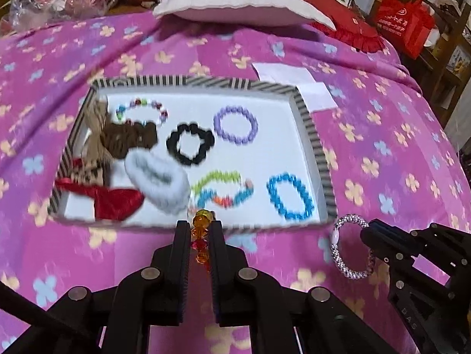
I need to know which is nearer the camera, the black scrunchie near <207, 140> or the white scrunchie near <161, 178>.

The white scrunchie is the nearer one.

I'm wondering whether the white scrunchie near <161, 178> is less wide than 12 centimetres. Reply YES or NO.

YES

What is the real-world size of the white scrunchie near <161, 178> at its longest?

Roughly 9.0 centimetres at its longest.

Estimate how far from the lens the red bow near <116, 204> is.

Roughly 24.7 centimetres.

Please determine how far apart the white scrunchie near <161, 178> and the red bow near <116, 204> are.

6.0 centimetres

